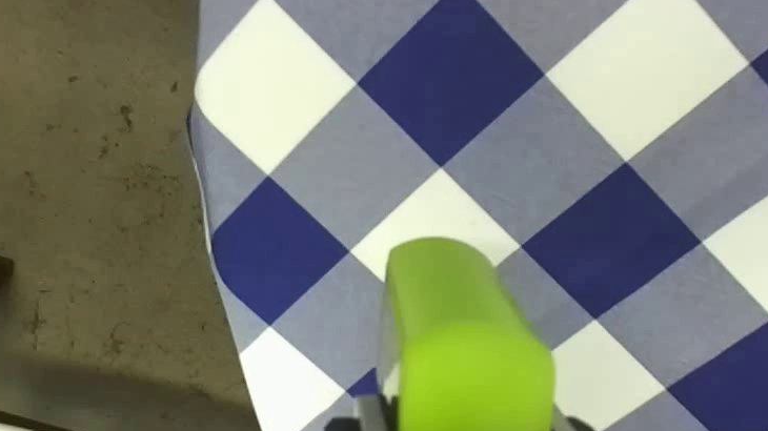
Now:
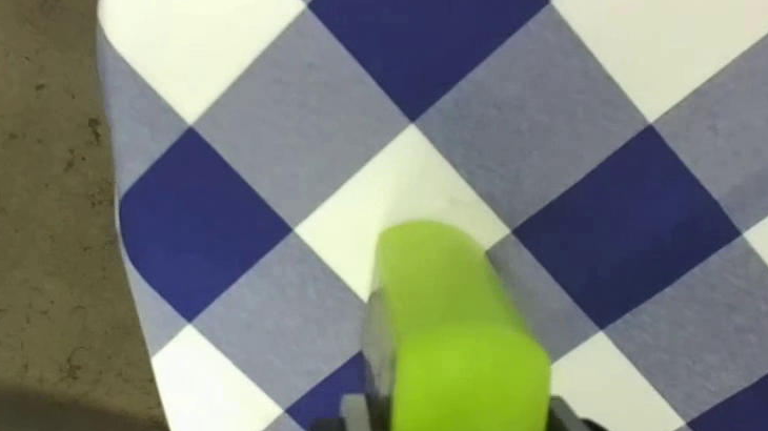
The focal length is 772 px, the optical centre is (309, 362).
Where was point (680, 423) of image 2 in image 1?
[661, 388]
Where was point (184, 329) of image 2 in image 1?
[266, 330]
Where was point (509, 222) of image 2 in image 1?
[519, 239]
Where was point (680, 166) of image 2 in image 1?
[651, 193]
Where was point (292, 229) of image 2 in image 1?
[349, 251]
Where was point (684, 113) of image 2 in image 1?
[652, 153]
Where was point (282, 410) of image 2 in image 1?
[344, 391]
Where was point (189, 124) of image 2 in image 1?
[267, 174]
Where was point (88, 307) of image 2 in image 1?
[128, 284]
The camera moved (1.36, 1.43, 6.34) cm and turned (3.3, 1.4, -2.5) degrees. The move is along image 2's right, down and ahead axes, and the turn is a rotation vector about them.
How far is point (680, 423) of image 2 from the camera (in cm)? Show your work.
In image 1: (661, 388)
Lens distortion: small
With the camera's turn undone = (661, 388) rotated by (-3.3, -1.4, 2.5) degrees = (637, 447)
Parallax in x = 637 - 680 = -43 px
Pixels from centre = 637 - 309 = 328 px
Depth = (focal length * move right - pixels from centre * move ahead) / parallax = (772 * 1.36 - 328 * 6.34) / (-43) = (1049.92 - 2079.52) / (-43) = -1029.6 / (-43) = 23.9 cm
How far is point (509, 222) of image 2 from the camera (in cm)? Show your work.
In image 1: (519, 239)
Lens distortion: small
With the camera's turn undone = (519, 239) rotated by (-3.3, -1.4, 2.5) degrees = (502, 294)
Parallax in y = 294 - 222 = 72 px
Pixels from centre = 294 - 362 = -68 px
Depth = (focal length * move down - pixels from centre * move ahead) / parallax = (772 * 1.43 - (-68) * 6.34) / 72 = (1103.96 - (-431.12)) / 72 = 1535.08 / 72 = 21.3 cm
